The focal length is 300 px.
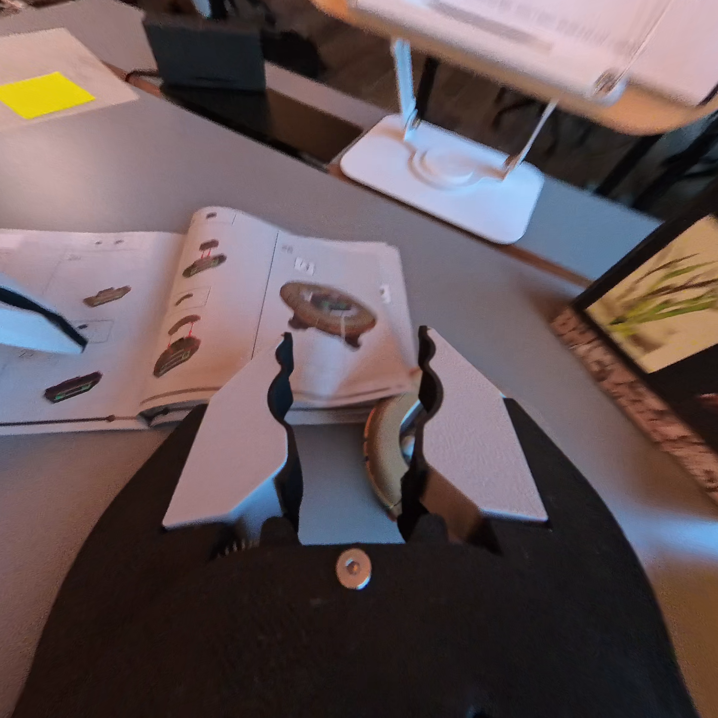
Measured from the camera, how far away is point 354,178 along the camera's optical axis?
13.78 inches

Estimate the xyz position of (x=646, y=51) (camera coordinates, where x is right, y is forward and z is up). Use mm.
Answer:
(177, 186, 190)

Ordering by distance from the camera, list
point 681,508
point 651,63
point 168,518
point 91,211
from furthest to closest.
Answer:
point 91,211
point 681,508
point 651,63
point 168,518

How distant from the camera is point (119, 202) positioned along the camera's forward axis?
28.5 centimetres

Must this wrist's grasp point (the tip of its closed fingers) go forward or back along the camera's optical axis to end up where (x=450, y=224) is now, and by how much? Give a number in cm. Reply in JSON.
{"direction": "forward", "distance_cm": 18.1}

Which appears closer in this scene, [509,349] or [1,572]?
[1,572]

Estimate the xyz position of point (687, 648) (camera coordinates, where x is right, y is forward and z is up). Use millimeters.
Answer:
(193, 177, -170)

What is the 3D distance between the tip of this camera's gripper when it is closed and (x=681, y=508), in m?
0.269

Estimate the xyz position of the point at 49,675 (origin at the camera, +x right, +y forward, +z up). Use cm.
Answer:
(-4.4, 4.3, -4.5)

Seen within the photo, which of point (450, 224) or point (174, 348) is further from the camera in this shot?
point (450, 224)

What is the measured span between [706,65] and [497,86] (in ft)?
9.499

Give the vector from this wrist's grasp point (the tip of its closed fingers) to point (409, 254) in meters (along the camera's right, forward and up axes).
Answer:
(0.052, 0.148, 0.091)

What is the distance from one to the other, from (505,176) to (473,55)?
171 millimetres

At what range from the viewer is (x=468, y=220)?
0.333m

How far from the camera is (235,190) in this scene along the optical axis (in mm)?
313

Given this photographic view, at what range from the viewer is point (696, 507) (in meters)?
0.217

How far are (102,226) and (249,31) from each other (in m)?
0.301

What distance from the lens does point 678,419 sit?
21.8 cm

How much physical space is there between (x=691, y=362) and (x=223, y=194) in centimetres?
41.3

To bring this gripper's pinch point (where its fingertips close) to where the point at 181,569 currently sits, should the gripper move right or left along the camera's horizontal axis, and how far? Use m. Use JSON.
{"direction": "left", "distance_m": 0.030}

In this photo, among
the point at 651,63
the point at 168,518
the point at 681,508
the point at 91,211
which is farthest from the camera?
the point at 91,211

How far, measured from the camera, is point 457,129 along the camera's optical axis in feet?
6.137

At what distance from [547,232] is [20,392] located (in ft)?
1.611

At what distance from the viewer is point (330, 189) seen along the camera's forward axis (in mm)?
333

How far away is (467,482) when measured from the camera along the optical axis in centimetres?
6.8

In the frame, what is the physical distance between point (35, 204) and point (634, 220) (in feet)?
2.122

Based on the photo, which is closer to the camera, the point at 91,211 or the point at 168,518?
the point at 168,518
